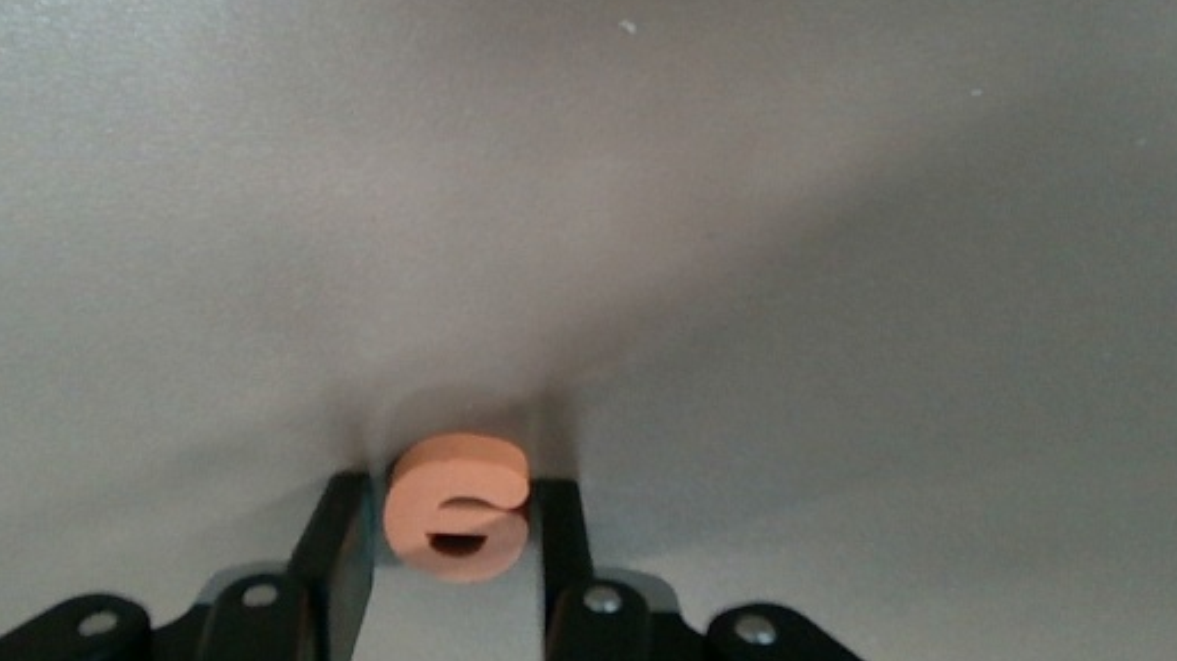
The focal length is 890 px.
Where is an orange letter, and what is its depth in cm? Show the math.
Pixel: (457, 509)
Edges: (456, 434), (456, 580)
Size in pixels = 580 - 434 = 146 px
Physical size: about 2.5 cm
Depth = focal length * physical size / size in pixels = 890 * 2.5 / 146 = 15.2 cm
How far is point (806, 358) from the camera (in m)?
0.146
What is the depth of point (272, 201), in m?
0.140
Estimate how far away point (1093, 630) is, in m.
0.162
